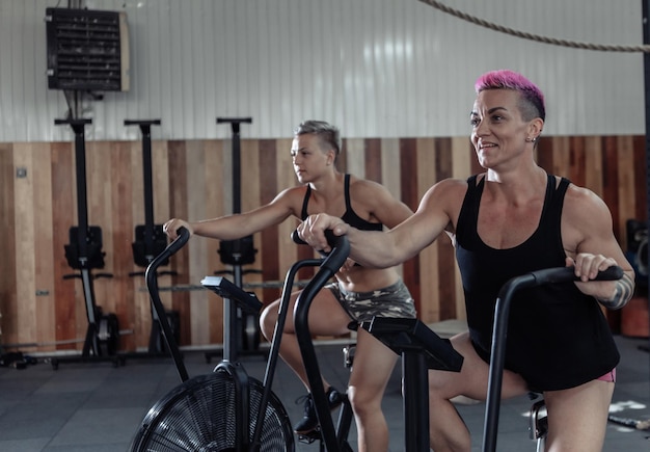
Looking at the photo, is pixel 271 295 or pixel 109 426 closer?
pixel 109 426

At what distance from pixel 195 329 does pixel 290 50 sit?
9.40 ft

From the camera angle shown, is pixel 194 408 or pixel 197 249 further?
pixel 197 249

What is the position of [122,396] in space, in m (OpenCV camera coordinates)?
(-1.45, 1.22, 4.96)

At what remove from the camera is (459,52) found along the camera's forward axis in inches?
275

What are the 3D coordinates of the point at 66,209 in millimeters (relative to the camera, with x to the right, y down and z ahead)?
(-2421, -156, 6523)

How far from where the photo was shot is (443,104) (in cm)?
696

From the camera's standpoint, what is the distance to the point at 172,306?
6641mm

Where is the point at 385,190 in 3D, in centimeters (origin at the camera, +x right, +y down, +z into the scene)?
(27, -16, 308)

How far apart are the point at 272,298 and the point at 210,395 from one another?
183 inches

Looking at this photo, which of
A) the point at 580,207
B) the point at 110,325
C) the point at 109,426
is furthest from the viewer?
the point at 110,325

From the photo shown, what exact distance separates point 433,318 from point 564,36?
3.17m

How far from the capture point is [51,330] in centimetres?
651

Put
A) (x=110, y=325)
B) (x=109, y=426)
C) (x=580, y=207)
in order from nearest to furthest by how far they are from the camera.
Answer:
(x=580, y=207), (x=109, y=426), (x=110, y=325)

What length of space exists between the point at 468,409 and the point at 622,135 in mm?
4113

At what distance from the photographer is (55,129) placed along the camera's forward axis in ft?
21.5

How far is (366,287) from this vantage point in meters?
3.04

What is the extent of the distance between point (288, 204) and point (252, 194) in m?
3.47

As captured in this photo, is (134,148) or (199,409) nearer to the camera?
(199,409)

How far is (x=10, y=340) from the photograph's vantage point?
6461 millimetres

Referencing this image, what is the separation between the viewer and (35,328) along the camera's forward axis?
648 centimetres

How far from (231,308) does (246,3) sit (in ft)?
16.7

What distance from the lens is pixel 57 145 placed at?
6.53 metres
